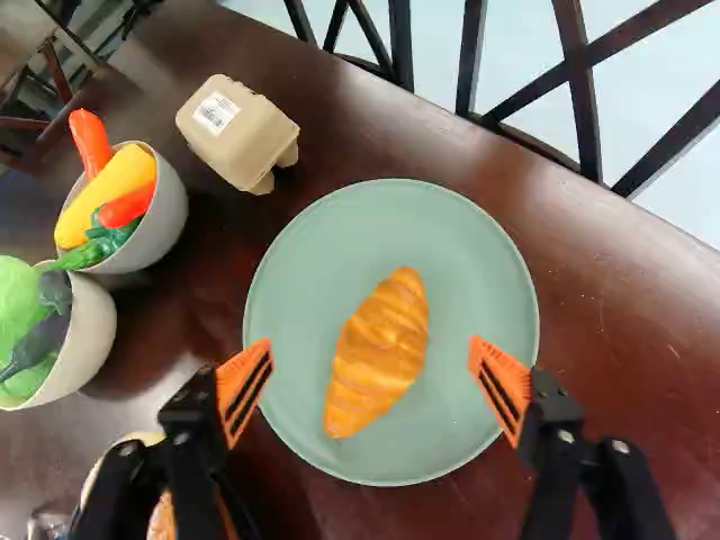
How wide must the gripper open to fit around the croissant seen at (379, 352), in metres?
0.066 meters.
Give me a length estimate for the croissant seen at (379, 352). (in metres)
0.124 meters.
Which of the small carton seen at (239, 134) or the round green plate seen at (478, 282) is the shorter distance from the camera?
The round green plate.
Estimate the distance from the camera to the croissant seen at (379, 352). (in metres)
0.190 meters.
